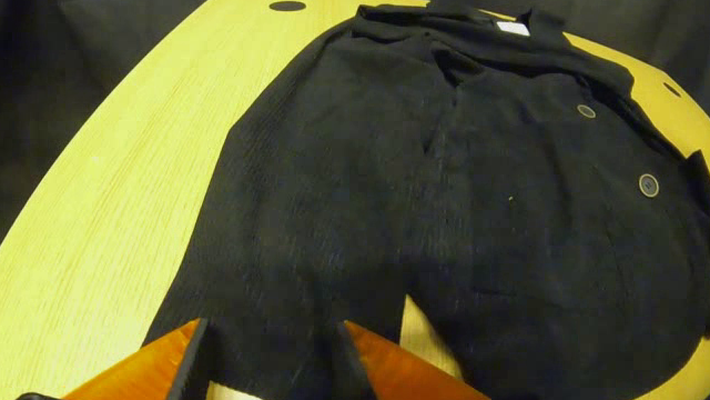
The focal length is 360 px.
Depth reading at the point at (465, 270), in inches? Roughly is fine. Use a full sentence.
From the lens, the point at (465, 270) is about 6 in away.

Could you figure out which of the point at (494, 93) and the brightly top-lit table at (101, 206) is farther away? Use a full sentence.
Looking at the point at (494, 93) and the brightly top-lit table at (101, 206), the one further back is the point at (494, 93).

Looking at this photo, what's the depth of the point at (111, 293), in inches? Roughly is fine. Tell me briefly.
The depth at the point at (111, 293) is 5 in.

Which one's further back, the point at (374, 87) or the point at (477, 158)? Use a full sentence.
Seen from the camera, of the point at (374, 87) and the point at (477, 158) the further one is the point at (374, 87).

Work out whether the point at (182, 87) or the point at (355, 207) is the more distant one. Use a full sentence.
Looking at the point at (182, 87) and the point at (355, 207), the one further back is the point at (182, 87).

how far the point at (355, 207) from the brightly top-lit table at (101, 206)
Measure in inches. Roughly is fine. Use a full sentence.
The straight-line distance between the point at (355, 207) and the brightly top-lit table at (101, 206) is 6 in.

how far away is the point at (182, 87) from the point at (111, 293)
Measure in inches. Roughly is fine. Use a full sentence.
Taking depth into account, the point at (111, 293) and the point at (182, 87) are 8 in apart.

